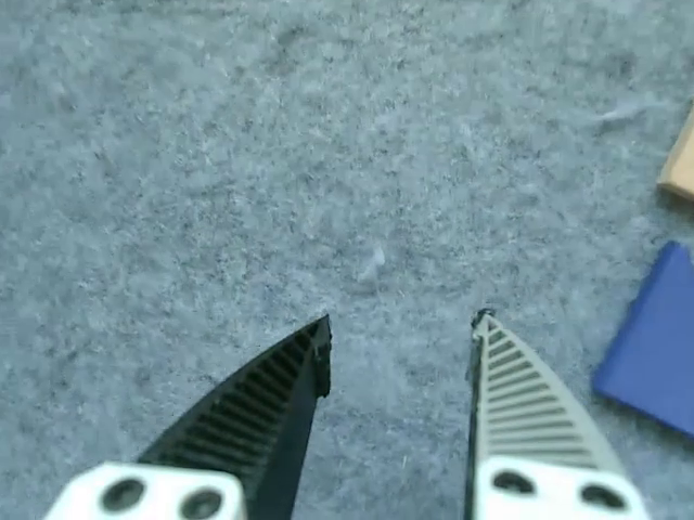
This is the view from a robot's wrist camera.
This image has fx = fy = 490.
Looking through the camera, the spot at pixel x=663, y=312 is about 5.2 inches away.
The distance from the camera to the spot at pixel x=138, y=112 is 6.7 inches.
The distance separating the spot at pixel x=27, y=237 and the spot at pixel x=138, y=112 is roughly 2.5 inches.
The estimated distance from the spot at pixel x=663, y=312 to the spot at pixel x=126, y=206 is 6.7 inches.
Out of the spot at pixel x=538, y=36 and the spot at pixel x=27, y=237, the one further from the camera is the spot at pixel x=27, y=237.
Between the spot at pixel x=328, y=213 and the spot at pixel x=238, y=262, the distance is 1.4 inches.
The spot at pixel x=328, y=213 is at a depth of 6.2 inches.
